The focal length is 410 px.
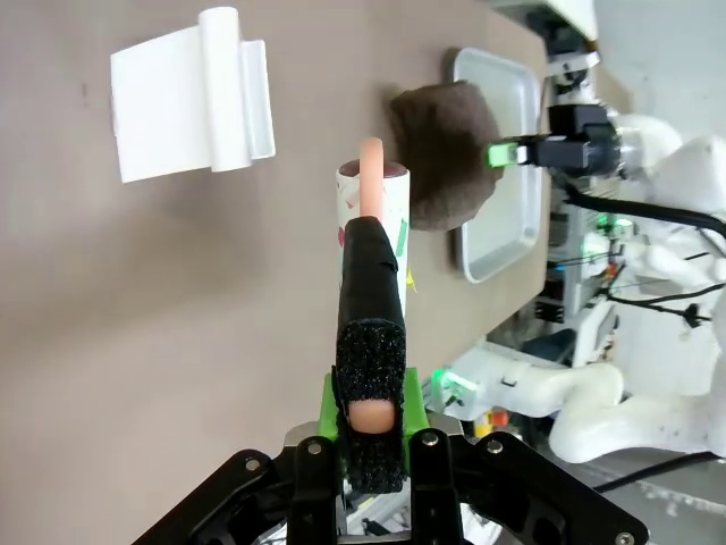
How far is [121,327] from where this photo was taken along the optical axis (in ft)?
0.937

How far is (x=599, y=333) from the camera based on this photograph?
2157 millimetres

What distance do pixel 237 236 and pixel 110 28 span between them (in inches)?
8.39

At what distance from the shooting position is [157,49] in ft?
0.730

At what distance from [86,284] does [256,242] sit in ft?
0.518

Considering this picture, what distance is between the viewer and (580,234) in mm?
1767

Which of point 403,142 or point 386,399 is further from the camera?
point 403,142

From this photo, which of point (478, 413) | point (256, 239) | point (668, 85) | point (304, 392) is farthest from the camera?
point (668, 85)

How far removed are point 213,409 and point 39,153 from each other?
273 millimetres

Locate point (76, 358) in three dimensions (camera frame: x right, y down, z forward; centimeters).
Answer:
(-22.9, 5.0, 26.0)

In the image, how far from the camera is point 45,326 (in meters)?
0.238

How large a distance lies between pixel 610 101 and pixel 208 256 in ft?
7.076

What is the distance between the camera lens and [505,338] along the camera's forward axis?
247.4 cm

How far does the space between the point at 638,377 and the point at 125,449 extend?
13.108ft

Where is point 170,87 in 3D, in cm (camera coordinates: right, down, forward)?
(-13.7, -14.0, 23.3)

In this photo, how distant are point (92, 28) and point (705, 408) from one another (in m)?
0.993

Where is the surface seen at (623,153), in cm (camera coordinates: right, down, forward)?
(29.6, -16.4, 39.8)

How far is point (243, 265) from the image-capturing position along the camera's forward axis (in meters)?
0.360

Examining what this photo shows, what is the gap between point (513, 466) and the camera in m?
0.096

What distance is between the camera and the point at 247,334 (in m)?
0.377

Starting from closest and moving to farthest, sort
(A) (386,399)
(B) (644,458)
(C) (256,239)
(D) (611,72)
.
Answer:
(A) (386,399) → (C) (256,239) → (D) (611,72) → (B) (644,458)

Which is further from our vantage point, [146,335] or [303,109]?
[303,109]

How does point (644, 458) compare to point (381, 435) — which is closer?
point (381, 435)
